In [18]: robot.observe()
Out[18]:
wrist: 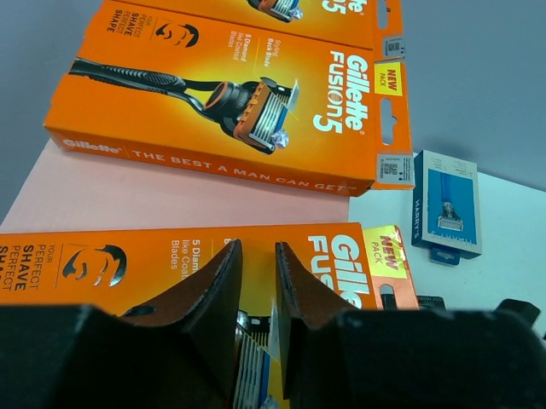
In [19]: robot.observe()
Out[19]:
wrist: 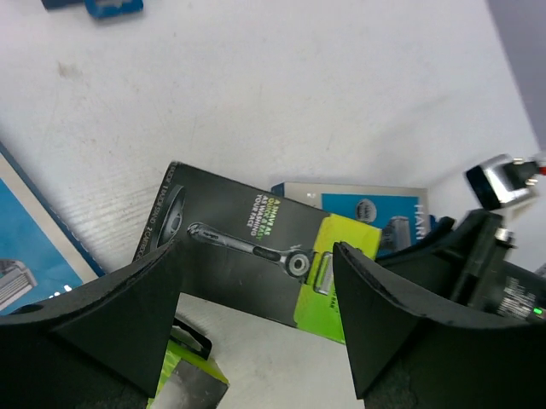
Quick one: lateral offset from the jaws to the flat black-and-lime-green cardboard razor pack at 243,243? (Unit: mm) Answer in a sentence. The lateral shift required before the jaws line up with the flat black-and-lime-green cardboard razor pack at 243,243 is 18 mm left.
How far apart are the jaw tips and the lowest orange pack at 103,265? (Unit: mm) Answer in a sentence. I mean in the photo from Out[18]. The gap between the jaw tips and the lowest orange pack at 103,265 is about 67 mm.
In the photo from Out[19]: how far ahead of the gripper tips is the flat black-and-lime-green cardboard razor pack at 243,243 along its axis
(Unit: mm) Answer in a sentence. The fingertips would draw even with the flat black-and-lime-green cardboard razor pack at 243,243 after a forward move of 64 mm.
